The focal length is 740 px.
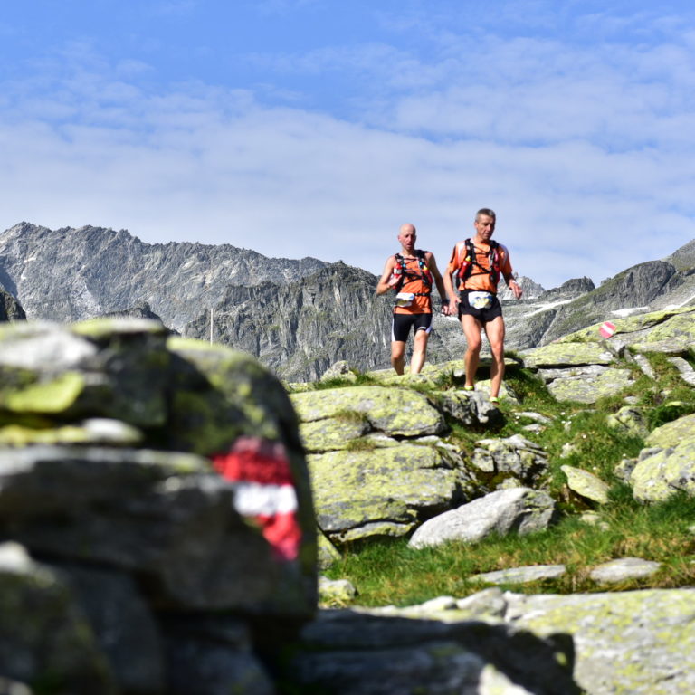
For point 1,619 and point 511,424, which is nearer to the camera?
point 1,619

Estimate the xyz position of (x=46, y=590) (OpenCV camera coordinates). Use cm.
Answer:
(-122, 99, 303)

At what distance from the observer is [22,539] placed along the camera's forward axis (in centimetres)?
323

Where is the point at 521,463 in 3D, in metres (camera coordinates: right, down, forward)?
(3.47, 2.32, 14.84)

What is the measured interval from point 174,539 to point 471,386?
1603 cm

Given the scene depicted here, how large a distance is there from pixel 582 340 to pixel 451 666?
2311 centimetres

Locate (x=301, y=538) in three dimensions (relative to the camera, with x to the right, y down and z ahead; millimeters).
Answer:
(-268, 1124, 4375)

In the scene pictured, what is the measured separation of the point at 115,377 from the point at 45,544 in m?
0.91

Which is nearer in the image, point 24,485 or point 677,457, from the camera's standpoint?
point 24,485

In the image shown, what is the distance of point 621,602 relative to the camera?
7398 millimetres

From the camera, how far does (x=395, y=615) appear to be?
5.34 meters

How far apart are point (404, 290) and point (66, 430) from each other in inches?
639

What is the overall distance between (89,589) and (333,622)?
2.30 metres

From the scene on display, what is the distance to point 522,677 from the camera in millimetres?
4930

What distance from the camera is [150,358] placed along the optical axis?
4.02 m

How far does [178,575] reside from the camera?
11.7 ft

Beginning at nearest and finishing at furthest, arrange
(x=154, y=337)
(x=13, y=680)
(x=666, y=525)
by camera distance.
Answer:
(x=13, y=680) < (x=154, y=337) < (x=666, y=525)

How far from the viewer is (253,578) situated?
12.6 feet

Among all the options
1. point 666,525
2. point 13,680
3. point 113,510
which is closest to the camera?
point 13,680

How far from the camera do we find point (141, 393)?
3924mm

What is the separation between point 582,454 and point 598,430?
100cm

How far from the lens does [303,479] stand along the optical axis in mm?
4586

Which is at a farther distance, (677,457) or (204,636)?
(677,457)
